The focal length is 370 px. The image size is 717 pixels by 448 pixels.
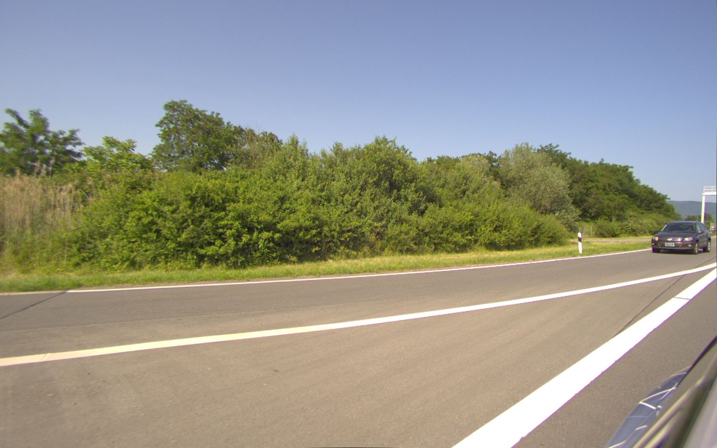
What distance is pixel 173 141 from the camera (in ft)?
139

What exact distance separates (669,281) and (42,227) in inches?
818

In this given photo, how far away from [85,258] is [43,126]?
58.4 ft

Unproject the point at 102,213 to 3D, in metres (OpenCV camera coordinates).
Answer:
(-9.36, -0.23, 13.79)

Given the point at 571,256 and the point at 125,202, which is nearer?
the point at 125,202

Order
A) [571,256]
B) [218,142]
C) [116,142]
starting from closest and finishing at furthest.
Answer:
[571,256] → [116,142] → [218,142]

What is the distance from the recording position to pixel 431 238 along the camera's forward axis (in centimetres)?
1995

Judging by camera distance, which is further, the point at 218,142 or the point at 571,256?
the point at 218,142

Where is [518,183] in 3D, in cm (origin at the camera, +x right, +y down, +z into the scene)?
(2256, -483, 5067)

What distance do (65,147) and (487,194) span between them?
29.5 metres

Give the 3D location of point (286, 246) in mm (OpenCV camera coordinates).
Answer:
(-2729, 1055, 15067)

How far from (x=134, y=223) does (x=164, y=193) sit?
1.39 metres

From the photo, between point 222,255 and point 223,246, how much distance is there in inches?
24.4

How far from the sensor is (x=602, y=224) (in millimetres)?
50631

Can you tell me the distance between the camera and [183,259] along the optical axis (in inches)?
526

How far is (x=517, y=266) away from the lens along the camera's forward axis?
42.3 ft

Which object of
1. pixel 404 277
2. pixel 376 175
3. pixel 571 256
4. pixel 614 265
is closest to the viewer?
pixel 404 277

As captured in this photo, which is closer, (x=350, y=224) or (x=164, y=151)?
(x=350, y=224)

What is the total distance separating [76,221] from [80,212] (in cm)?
270

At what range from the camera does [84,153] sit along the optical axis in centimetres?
2540

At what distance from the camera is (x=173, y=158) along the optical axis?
42618 millimetres

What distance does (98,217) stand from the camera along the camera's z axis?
13.9m

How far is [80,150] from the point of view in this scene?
2554 centimetres
